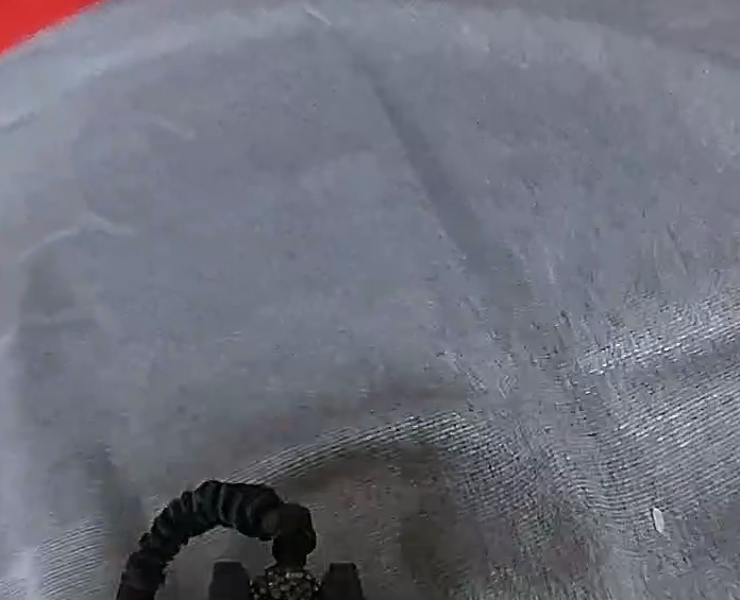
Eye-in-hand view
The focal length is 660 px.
Input: Measured from the camera, is the spot at pixel (734, 293) farther than the spot at pixel (261, 530)? (yes/no)
Output: yes
Input: Does the spot at pixel (339, 383) fall at a range of less than 10 inches from the camera? (yes/no)
Output: yes
Input: Tell me how far into the scene the spot at pixel (123, 254) sits, measured from the camera. Measure in inches. Round it.
Output: 10 inches
Input: If I'm looking through this camera, how far away is the spot at pixel (408, 244)? Measure in inches. Round it.
Output: 8 inches
Input: The spot at pixel (424, 541) vs the spot at pixel (196, 76), which is nearer the lens?
Output: the spot at pixel (424, 541)
Input: What's the straight distance from the spot at pixel (408, 244) over to the spot at pixel (196, 76)? Measure in inches. Round it.
Output: 8 inches
